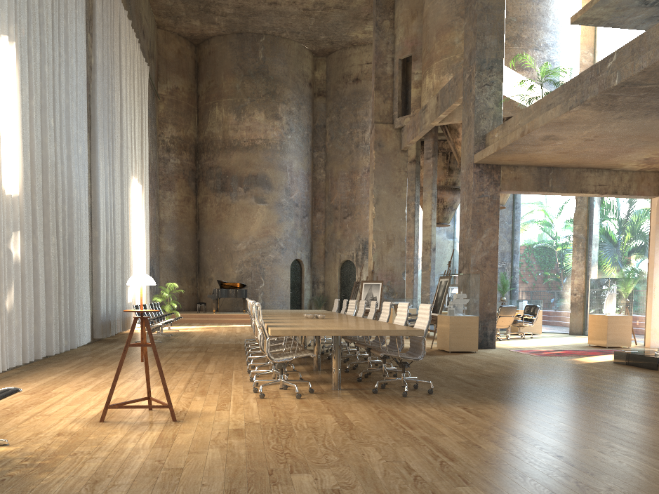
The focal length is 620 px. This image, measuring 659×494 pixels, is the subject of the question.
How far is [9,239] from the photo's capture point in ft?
27.4

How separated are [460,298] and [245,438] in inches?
952

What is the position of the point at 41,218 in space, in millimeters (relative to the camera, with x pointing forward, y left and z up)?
(9742, 4451, 420)

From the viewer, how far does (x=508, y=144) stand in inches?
452

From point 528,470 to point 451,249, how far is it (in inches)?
1007

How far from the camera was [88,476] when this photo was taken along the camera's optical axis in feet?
11.8

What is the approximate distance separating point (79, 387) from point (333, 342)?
118 inches

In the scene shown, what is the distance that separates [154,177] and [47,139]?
14484 millimetres

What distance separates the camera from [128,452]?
13.6 ft

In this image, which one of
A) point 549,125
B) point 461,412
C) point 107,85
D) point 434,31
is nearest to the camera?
point 461,412

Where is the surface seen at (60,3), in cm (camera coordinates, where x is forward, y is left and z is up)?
(1127, 458, 409)

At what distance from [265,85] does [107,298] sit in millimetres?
14453

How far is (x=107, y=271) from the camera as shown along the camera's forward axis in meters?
14.4

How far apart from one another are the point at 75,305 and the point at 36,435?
735cm

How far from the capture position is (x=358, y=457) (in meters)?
4.09

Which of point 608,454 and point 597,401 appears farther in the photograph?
point 597,401

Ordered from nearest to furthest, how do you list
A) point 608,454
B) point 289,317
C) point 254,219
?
point 608,454 → point 289,317 → point 254,219

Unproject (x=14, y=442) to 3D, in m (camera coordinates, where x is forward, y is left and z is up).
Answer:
(4.43, 2.33, -1.44)

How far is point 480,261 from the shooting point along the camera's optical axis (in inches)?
512

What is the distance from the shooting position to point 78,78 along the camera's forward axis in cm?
1244

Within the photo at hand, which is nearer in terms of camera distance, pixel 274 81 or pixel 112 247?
pixel 112 247

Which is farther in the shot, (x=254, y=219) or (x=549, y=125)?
(x=254, y=219)

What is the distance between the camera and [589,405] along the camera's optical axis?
6.15m
